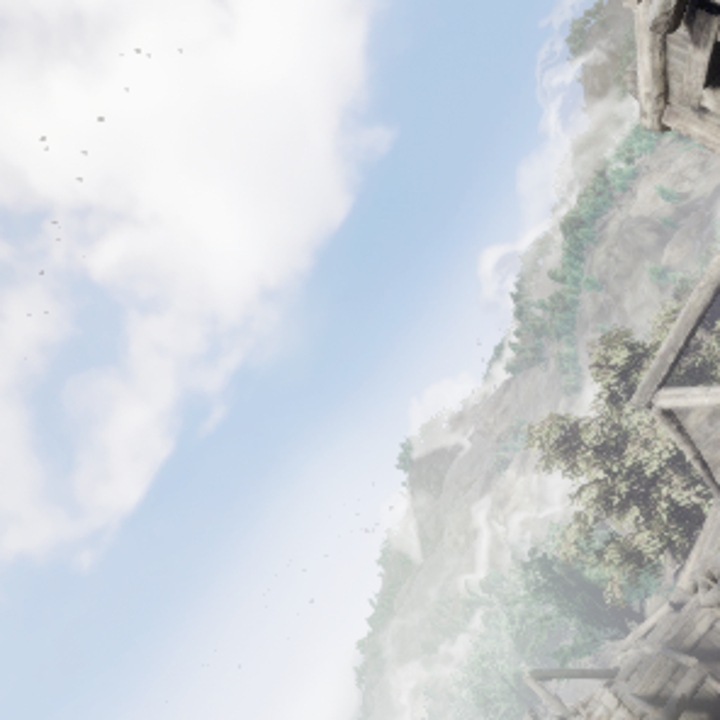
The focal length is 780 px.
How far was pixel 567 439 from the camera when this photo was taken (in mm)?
30871

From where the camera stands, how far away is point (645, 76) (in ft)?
30.0

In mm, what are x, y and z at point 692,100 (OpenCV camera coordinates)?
(3579, -2781, 8940)

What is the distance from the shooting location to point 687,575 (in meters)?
19.6

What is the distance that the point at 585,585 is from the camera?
1899 inches

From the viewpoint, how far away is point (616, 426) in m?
29.7

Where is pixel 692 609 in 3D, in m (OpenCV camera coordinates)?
(13.70, 10.51, 33.05)

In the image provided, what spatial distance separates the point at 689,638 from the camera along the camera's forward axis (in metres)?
31.5

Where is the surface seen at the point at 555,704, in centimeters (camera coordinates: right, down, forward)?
(842, 1508, 3385)

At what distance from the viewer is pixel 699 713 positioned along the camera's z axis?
1201 inches

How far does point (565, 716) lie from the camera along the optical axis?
19509 mm

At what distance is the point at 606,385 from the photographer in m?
29.1
